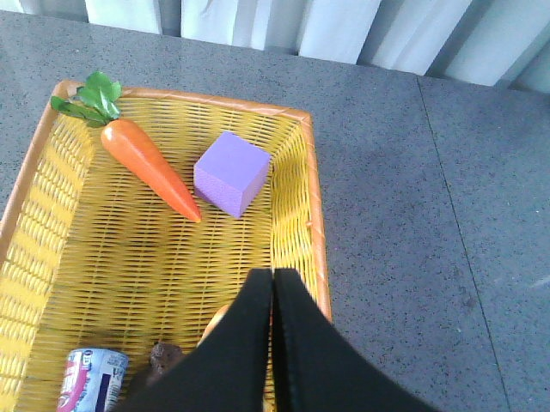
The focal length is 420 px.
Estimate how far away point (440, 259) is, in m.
0.518
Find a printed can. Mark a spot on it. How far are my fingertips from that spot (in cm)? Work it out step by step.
Where the fingertips would meet: at (283, 311), depth: about 11.7 cm
Printed can: at (90, 379), depth: about 32.8 cm
Ahead = object depth - fingertip depth = 32.8 - 11.7 = 21.1 cm
Right of the fingertips: about -14.2 cm
Down from the fingertips: about 10.9 cm
Distance = sqrt(ahead^2 + right^2 + down^2) = sqrt(21.1^2 + (-14.2)^2 + 10.9^2) = 27.7 cm
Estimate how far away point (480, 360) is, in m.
0.459
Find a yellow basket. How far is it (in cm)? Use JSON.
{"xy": [314, 215], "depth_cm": 43.5}
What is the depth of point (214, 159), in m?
0.443
